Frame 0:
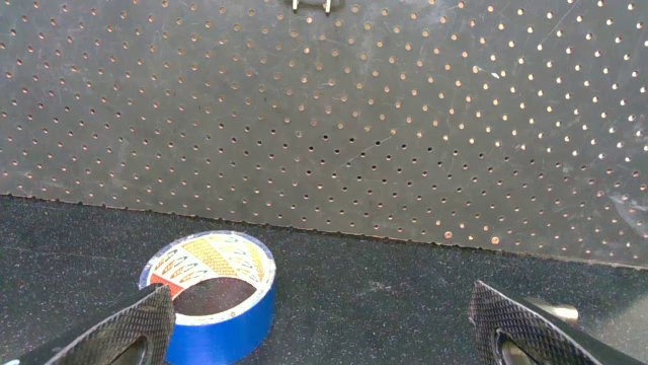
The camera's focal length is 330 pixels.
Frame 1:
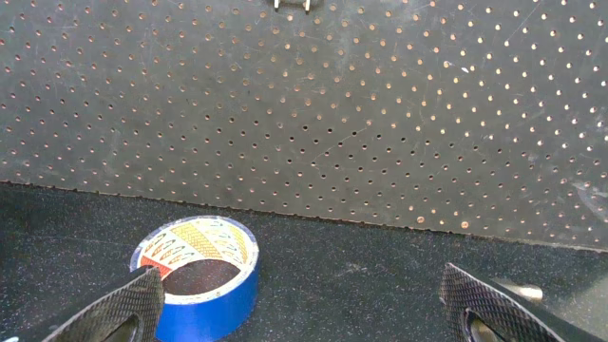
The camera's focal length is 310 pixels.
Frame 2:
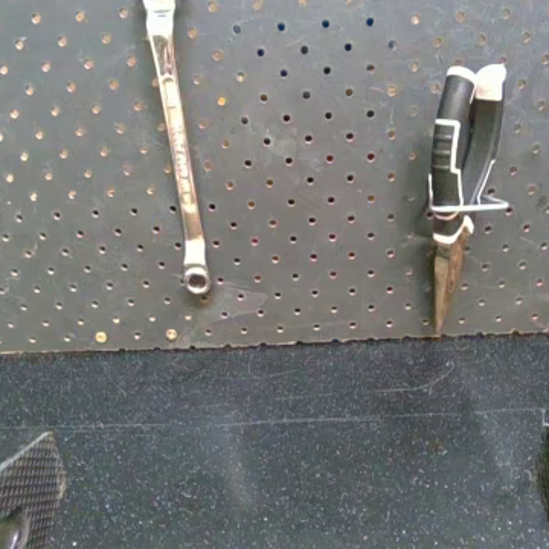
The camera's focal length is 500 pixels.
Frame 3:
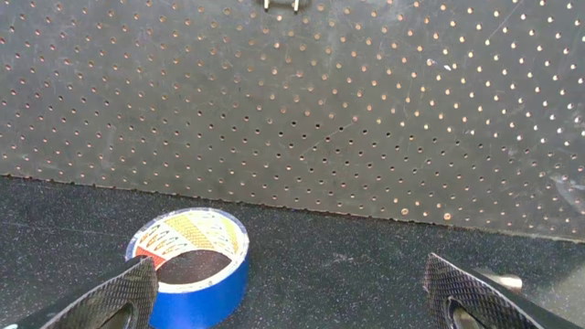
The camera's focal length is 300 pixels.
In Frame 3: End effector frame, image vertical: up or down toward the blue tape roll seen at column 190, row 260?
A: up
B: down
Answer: B
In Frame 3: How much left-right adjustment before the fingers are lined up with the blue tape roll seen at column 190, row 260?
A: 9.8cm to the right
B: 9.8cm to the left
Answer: B
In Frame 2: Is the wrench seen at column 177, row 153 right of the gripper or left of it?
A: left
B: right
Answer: A
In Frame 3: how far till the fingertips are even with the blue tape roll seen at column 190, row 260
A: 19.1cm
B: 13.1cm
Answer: B
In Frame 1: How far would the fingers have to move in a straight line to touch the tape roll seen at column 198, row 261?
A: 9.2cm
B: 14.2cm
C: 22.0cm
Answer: C
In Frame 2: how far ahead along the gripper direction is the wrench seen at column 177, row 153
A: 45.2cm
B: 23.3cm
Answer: B
